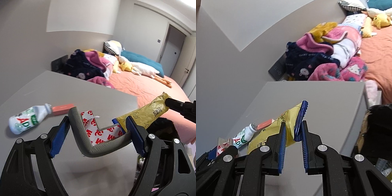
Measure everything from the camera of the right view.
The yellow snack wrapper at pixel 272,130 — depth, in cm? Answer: 13.8 cm
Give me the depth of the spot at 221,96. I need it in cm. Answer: 48.6 cm
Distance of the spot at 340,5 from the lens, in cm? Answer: 115.9 cm
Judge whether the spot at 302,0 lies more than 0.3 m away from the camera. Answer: Yes
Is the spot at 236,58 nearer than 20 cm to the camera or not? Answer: No
